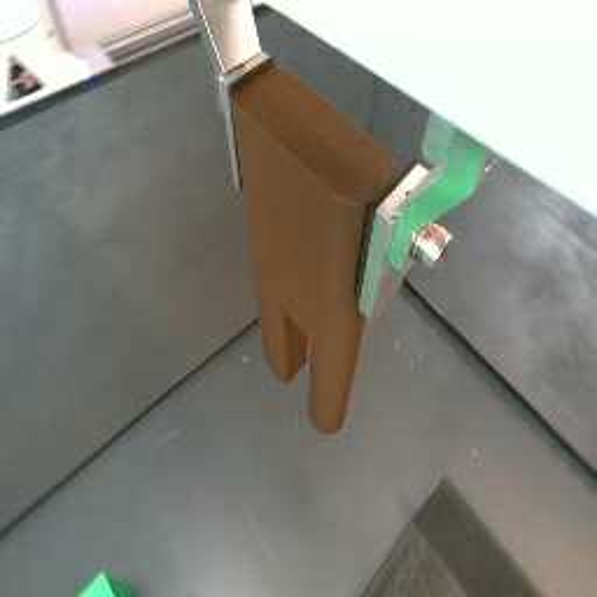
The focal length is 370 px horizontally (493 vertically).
The estimated depth of the surface at 185,490 from the camera is 31.4 cm.
The surface at 455,136 appears at a camera distance of 8.6 cm.
The surface at 248,374 appears at a camera distance of 36.7 cm.
